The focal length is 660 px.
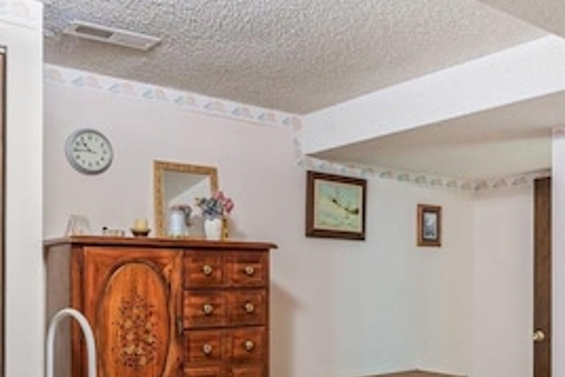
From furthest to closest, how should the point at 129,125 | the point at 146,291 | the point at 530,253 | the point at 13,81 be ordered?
the point at 530,253, the point at 129,125, the point at 146,291, the point at 13,81

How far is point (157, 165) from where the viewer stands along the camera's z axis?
3.86 meters

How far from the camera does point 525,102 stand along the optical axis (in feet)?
10.1

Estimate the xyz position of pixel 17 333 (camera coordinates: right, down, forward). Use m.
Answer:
(-0.99, 0.56, 2.54)

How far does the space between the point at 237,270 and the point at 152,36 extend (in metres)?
1.20

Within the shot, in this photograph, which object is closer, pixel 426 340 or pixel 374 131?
pixel 374 131

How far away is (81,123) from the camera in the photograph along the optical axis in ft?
12.0

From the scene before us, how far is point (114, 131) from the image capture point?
3.75 metres

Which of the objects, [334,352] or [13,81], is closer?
[13,81]

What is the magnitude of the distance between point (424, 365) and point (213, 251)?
2.40 metres

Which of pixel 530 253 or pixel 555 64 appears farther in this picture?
pixel 530 253

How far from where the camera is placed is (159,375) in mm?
3129

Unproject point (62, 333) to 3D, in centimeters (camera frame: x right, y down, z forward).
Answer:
(-105, 71, 320)

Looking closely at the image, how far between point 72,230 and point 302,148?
1627 millimetres

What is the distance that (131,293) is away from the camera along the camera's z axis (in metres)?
3.10

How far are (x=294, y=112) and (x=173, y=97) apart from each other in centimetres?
84

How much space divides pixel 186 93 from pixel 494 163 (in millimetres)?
2171

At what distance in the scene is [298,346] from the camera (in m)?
4.27

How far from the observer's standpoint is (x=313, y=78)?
3683mm

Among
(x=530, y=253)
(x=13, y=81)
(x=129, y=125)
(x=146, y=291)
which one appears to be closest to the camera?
(x=13, y=81)

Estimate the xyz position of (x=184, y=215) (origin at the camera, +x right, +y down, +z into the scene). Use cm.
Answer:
(-53, 17, 374)

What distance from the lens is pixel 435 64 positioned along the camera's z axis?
339 cm

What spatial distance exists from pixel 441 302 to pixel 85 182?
2951 mm
